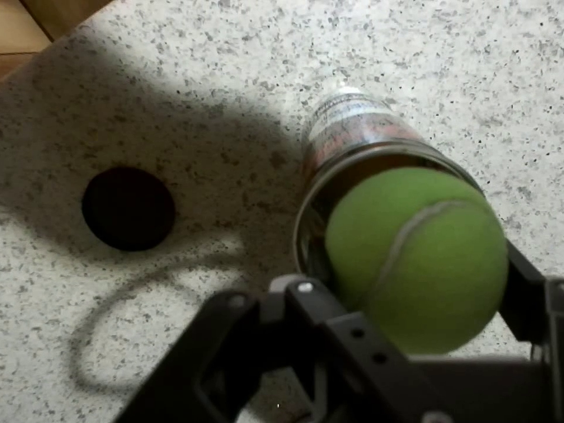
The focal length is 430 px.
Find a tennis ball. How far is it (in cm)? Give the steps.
Pixel: (417, 252)
Edges: (345, 192), (493, 316)
Size in pixels = √((493 − 345)² + (316 − 192)²) = 193 px
Actual size ≈ 6.4 cm
Distance = focal length × actual size / size in pixels = 430 × 6.4 / 193 = 14.3 cm
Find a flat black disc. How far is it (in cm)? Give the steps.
Pixel: (128, 208)
Edges: (86, 188), (171, 230)
Size in pixels = √((171 − 86)² + (230 − 188)²) = 95 px
Actual size ≈ 7.9 cm
Distance = focal length × actual size / size in pixels = 430 × 7.9 / 95 = 35.8 cm
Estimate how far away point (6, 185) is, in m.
0.374
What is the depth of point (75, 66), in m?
0.344
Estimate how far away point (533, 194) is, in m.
0.400
